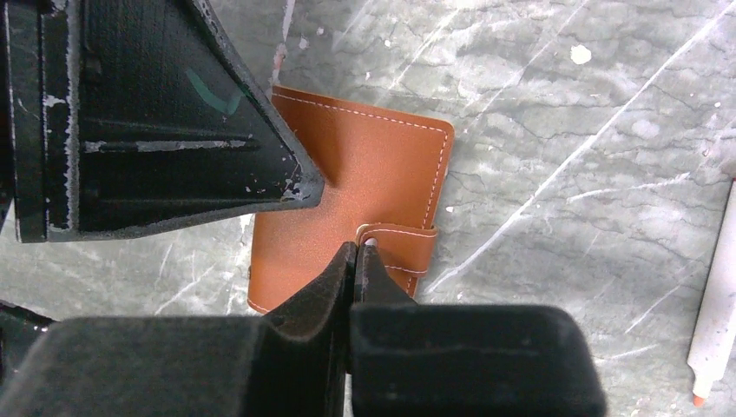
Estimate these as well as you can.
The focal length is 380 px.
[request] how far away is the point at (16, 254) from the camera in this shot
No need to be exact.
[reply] 22 centimetres.
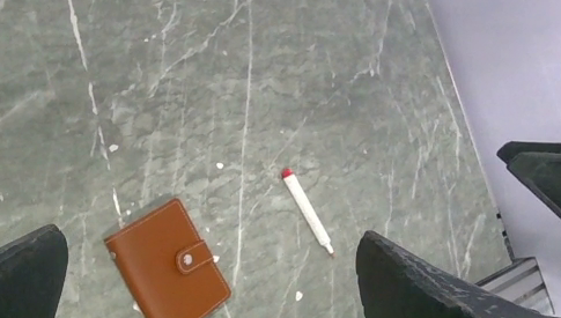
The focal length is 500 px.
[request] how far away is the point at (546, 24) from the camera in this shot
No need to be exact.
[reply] 78 centimetres.
